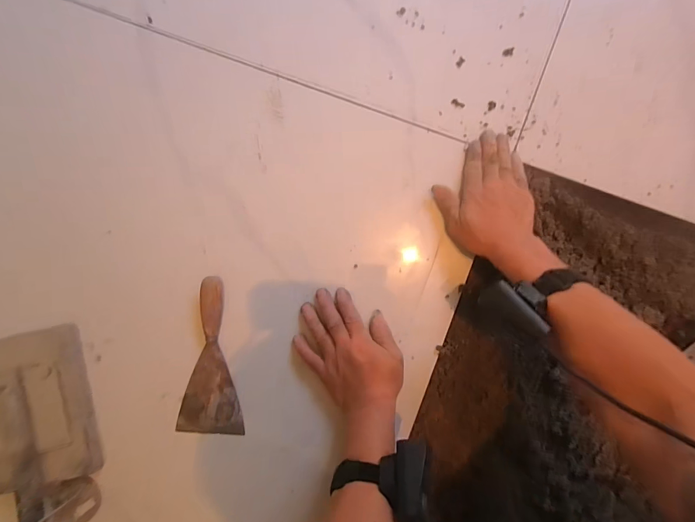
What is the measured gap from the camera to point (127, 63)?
0.491 m

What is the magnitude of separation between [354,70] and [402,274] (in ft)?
0.941

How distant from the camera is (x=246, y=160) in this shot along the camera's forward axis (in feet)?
1.606

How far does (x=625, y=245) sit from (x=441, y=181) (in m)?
0.260

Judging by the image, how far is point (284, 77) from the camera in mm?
503

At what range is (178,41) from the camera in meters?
0.502

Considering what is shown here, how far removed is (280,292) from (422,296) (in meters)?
0.194

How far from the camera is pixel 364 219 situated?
19.40 inches

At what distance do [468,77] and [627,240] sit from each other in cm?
30.5

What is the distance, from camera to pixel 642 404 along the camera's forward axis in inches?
11.11

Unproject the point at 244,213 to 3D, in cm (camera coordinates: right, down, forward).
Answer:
(-14.1, -6.5, 49.5)

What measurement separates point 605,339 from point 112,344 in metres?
0.591

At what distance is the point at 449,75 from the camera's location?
492 mm

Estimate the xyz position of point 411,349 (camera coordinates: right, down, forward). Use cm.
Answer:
(8.6, 11.8, 48.4)

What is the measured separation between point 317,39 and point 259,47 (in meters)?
0.081

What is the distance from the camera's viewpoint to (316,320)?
47.1 cm

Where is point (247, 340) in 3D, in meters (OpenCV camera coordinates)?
(-0.136, 0.108, 0.491)

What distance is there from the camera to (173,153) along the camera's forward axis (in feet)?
1.683
